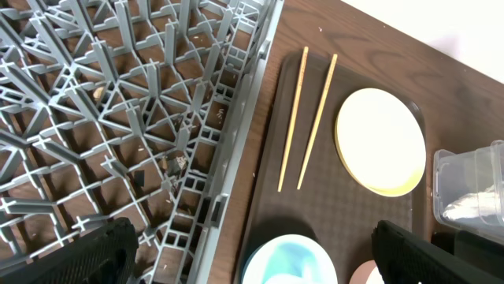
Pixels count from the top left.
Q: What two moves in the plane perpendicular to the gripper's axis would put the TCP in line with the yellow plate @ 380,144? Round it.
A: 22 cm to the right / 13 cm down
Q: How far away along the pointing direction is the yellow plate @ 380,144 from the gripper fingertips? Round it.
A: about 32 cm
